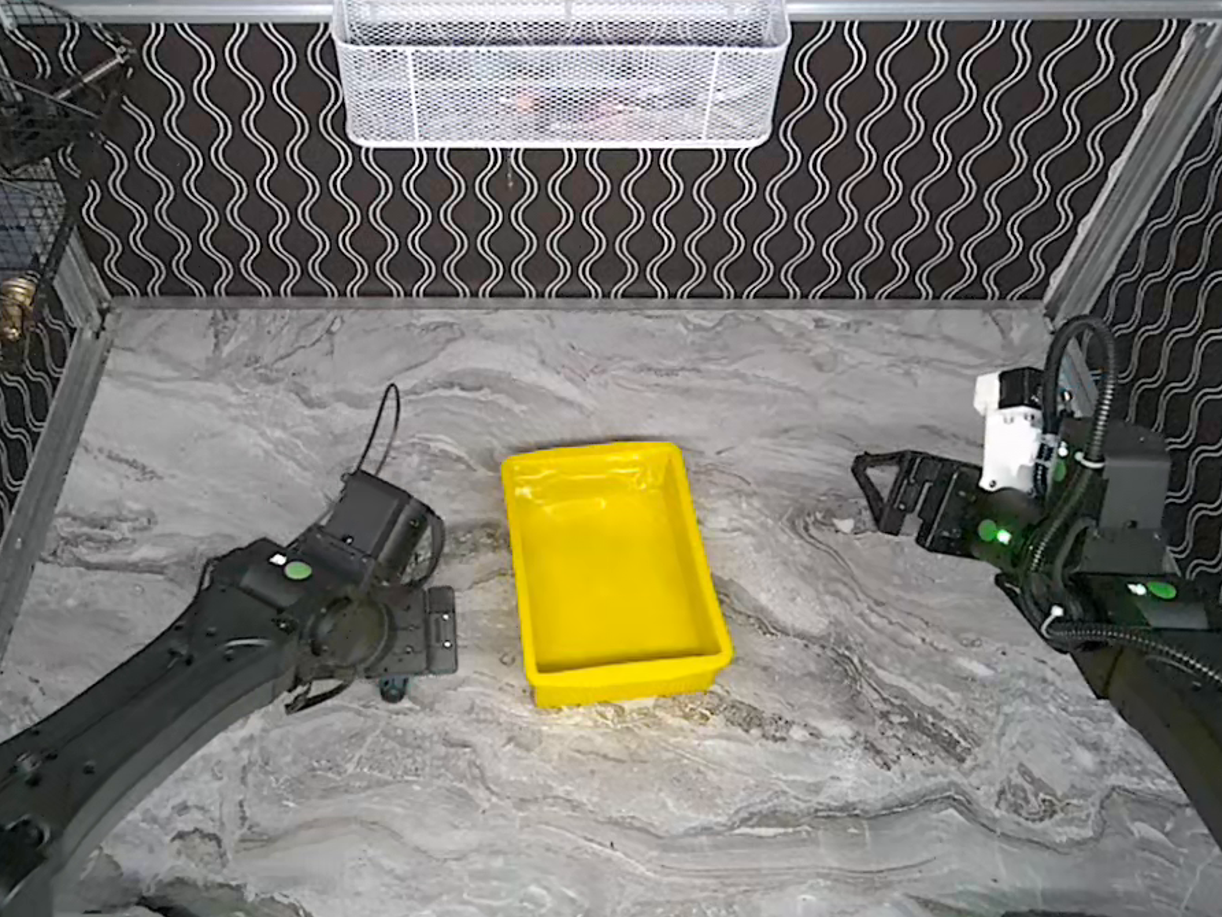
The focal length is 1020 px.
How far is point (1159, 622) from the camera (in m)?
0.576
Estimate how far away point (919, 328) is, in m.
1.211
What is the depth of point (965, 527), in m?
0.741
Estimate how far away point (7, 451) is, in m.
1.093
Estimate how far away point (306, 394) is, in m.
1.146
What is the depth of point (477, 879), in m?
0.829
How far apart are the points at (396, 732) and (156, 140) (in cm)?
67.3
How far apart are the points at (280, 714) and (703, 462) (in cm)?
49.5
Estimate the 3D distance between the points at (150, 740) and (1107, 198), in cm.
112.1
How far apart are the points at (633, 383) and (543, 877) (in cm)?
53.7
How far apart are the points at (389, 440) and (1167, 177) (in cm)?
87.3
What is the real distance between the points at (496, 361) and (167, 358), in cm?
38.1
